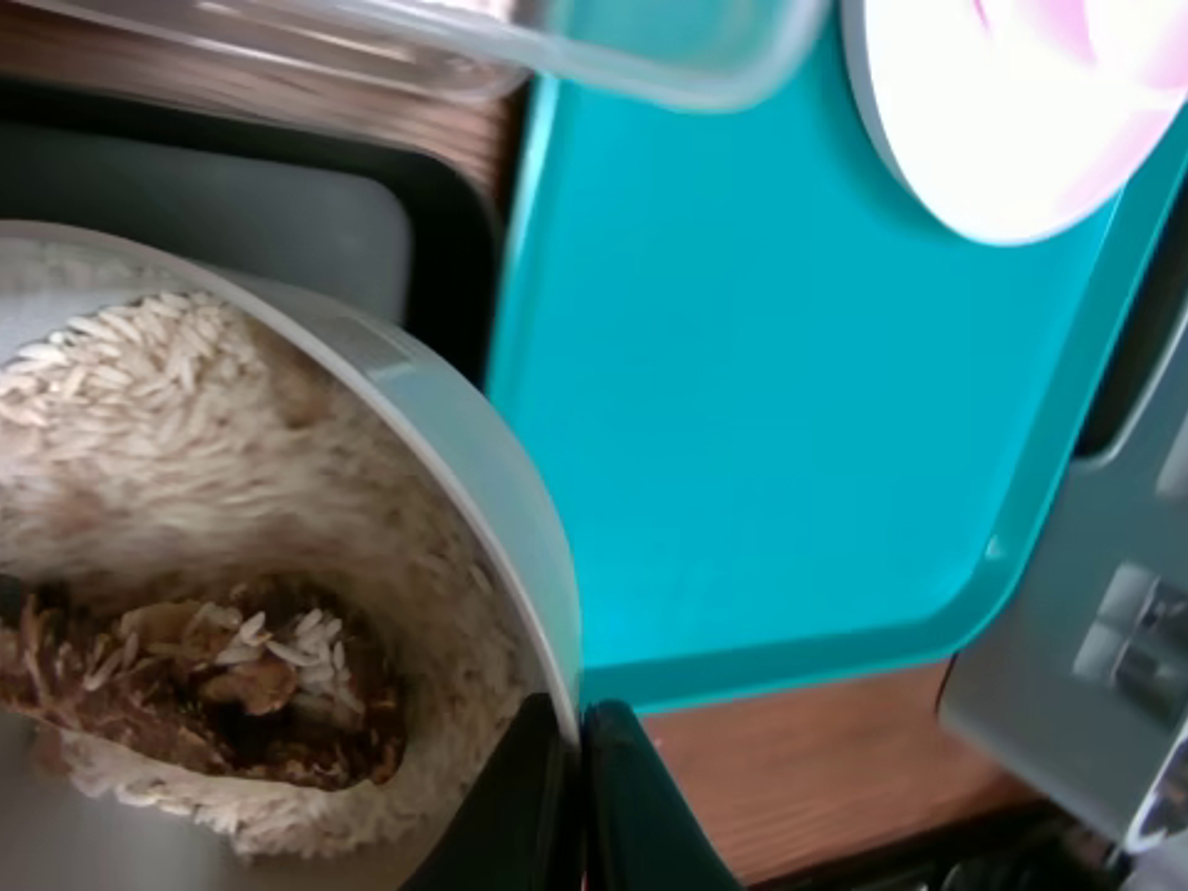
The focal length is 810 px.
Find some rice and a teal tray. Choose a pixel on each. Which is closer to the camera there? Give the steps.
Rice: at (169, 466), depth ≈ 12.2 cm
Teal tray: at (790, 379), depth ≈ 29.4 cm
Depths: 12.2 < 29.4
Closer: rice
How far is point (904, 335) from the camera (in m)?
0.313
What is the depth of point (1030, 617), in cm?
39.6
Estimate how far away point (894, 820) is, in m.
0.462
